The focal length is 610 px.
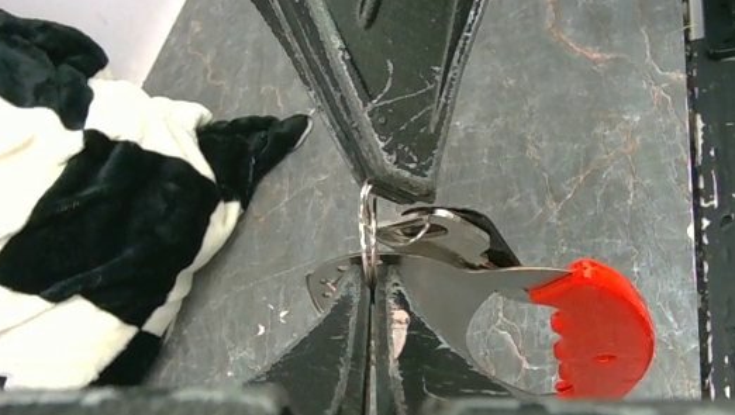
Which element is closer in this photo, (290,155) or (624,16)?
(624,16)

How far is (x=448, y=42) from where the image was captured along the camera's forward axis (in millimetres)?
132

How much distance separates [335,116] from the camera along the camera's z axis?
0.125 m

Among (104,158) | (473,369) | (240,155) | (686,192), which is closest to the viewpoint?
(473,369)

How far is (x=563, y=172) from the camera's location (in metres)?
0.485

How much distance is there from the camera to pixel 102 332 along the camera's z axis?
50.8 centimetres

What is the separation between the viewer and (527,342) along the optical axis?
428 millimetres

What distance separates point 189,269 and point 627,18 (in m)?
0.458

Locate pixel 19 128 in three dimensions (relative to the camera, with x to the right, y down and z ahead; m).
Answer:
(-0.280, -0.064, 0.492)

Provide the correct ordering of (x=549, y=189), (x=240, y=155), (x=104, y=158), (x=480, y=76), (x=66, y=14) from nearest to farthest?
(x=549, y=189), (x=104, y=158), (x=480, y=76), (x=240, y=155), (x=66, y=14)

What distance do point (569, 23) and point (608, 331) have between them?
47.2 centimetres

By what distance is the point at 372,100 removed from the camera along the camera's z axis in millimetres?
121

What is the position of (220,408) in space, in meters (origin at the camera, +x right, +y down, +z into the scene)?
(-0.008, 0.011, 0.034)

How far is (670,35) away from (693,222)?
0.181 m

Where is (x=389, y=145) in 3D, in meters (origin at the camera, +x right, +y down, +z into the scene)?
(0.004, -0.012, 0.120)

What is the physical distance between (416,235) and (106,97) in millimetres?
507

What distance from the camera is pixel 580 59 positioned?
0.536 meters

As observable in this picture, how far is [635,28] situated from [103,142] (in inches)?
18.67

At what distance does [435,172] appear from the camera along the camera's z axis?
0.123 meters

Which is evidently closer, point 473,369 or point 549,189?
point 473,369

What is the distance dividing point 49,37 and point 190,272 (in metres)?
0.262

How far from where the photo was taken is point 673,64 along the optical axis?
488 mm

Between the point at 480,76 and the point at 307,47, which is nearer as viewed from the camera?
the point at 307,47
